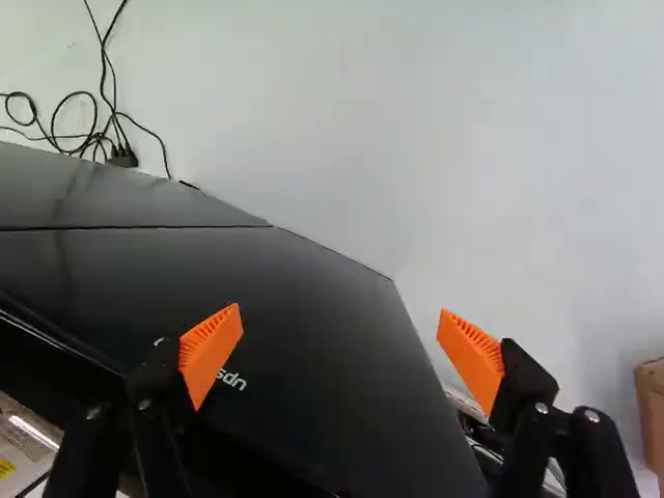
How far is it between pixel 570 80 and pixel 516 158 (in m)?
0.283

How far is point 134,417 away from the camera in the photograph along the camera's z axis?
0.320 ft

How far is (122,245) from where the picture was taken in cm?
28.6

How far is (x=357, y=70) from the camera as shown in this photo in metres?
0.825

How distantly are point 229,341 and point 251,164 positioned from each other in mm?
881

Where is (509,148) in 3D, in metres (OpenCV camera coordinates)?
(0.551, -0.364, 0.807)

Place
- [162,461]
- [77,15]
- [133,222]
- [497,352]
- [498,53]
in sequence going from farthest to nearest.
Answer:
[77,15] → [498,53] → [133,222] → [497,352] → [162,461]

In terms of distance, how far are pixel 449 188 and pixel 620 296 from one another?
69.7cm

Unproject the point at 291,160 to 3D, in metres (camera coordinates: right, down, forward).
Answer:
(-0.181, -0.354, 0.883)

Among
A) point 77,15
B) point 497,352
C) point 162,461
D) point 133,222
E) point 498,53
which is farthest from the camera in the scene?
point 77,15

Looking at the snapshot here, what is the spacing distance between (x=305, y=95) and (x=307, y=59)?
0.117 metres

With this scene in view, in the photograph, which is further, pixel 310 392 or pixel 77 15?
pixel 77 15

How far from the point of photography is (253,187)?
2.989 ft

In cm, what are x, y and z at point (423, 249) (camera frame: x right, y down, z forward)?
(28.8, -3.6, 87.2)

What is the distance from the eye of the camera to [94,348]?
0.522 feet

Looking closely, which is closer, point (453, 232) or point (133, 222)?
point (133, 222)

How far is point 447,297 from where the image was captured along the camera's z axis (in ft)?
2.890

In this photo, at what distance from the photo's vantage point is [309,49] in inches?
32.72

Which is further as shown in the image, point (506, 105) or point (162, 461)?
point (506, 105)

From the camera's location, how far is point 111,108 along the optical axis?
93.2cm

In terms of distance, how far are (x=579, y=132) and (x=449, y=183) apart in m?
0.430

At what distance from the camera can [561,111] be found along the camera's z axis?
2.542 ft

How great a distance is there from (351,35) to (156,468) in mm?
1098
